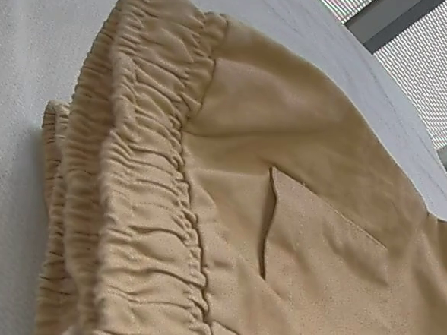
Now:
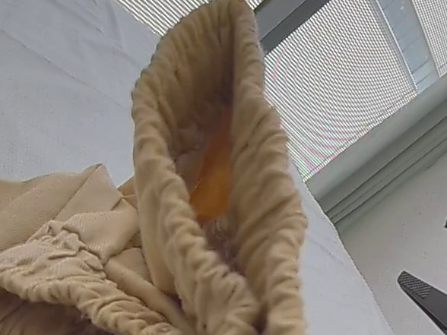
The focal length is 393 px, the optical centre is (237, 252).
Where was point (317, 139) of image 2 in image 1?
[444, 115]
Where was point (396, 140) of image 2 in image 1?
out of view
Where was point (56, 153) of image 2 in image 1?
hidden
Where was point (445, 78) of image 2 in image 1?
out of view
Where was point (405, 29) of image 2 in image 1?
out of view
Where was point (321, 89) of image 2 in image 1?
out of view
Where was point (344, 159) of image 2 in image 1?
out of view
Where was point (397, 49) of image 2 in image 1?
out of view
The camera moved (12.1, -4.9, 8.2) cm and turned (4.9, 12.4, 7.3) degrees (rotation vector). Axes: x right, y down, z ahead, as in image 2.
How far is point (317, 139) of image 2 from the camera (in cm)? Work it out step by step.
Match in image 1: (444, 115)
Lens distortion: too large to triangulate
Estimated depth ≈ 164.2 cm
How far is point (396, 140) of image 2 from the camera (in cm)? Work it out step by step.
Match in image 1: out of view, so can't triangulate
Estimated depth ≈ 164.0 cm
